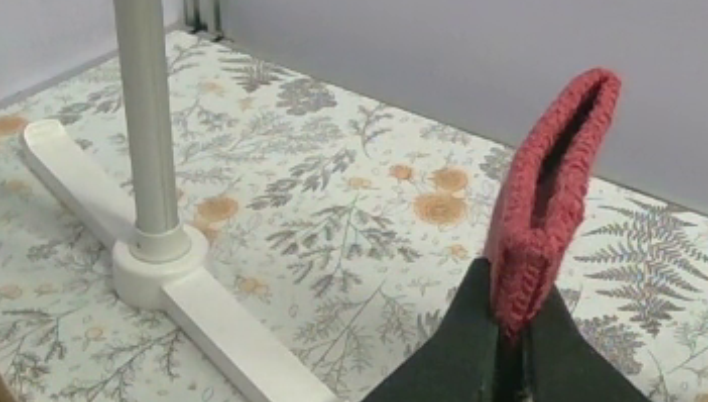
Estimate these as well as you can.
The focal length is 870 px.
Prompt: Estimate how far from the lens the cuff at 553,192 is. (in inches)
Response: Around 5.2 inches.

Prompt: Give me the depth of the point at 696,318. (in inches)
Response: Around 22.2 inches.

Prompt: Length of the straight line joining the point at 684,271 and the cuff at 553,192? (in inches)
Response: Around 20.5 inches.

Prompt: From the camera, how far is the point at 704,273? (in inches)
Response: Around 23.7 inches.

